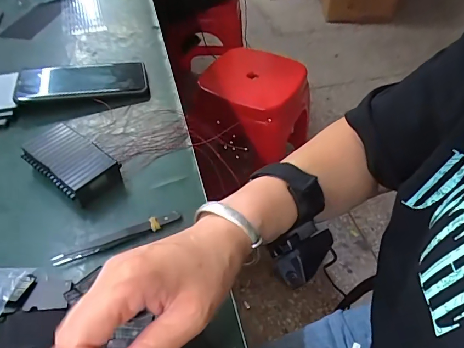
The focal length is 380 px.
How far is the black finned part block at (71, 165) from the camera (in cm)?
40.3
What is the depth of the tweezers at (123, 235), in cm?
35.0
